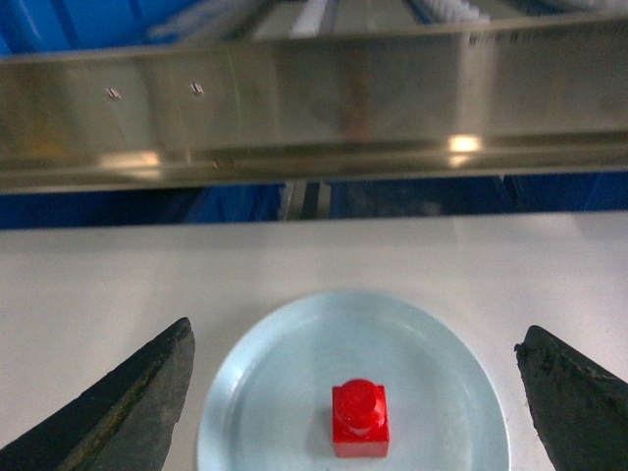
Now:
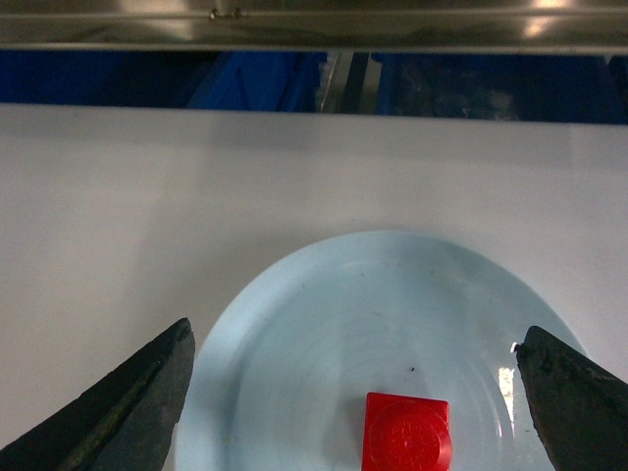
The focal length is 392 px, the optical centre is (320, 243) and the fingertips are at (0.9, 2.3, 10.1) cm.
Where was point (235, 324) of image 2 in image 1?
[234, 367]
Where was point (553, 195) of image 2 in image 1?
[447, 261]
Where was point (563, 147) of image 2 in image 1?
[449, 231]
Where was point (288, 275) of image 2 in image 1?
[272, 328]
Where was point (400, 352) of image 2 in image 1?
[355, 373]
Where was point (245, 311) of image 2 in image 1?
[242, 357]
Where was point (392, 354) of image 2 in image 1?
[350, 375]
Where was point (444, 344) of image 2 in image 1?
[384, 365]
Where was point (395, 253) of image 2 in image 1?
[346, 307]
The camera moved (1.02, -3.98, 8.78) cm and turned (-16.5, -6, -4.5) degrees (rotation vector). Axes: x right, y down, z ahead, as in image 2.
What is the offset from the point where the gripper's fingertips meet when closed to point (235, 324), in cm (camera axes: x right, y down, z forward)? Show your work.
Same point in image 1: (234, 367)
Lens distortion: small
With the camera's turn undone = (234, 367) rotated by (16.5, 6, 4.5) degrees = (275, 244)
Parallax in y = 244 − 324 = -80 px
Pixels from centre = 244 − 243 = 1 px
Depth = (focal length × move down − pixels from centre × move ahead) ÷ parallax = (392 × (-3.98) − 1 × 8.78) ÷ (-80) = (-1560.16 − 8.78) ÷ (-80) = -1568.94 ÷ (-80) = 19.6 cm
Right of the camera = (x − centre x) × depth ÷ focal length = (235 − 320) × 19.6 ÷ 392 = -4.3 cm
Down from the camera = (y − centre y) × depth ÷ focal length = (324 − 243) × 19.6 ÷ 392 = 4.1 cm
Offset = (right, down, depth) − fingertips = (-4.3, 4.1, 19.6) − (0.9, 2.3, 10.1) = (-5.2, 1.8, 9.5) cm
Between the fingers? no
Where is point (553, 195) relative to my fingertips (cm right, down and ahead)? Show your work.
Same point in image 1: (447, 261)
Lens distortion: small
With the camera's turn undone = (447, 261) rotated by (16.5, 6, 4.5) degrees = (501, 157)
Parallax in x = 501 − 553 = -52 px
Pixels from centre = 501 − 320 = 181 px
Depth = (focal length × move right − pixels from centre × move ahead) ÷ parallax = (392 × 1.02 − 181 × 8.78) ÷ (-52) = (399.84 − 1589.18) ÷ (-52) = -1189.34 ÷ (-52) = 22.9 cm
Right of the camera ≈ 13.8 cm
Down from the camera ≈ -2.8 cm
Offset = (right, down, depth) − fingertips = (13.8, -2.8, 22.9) − (0.9, 2.3, 10.1) = (12.9, -5.1, 12.8) cm
Between the fingers? no
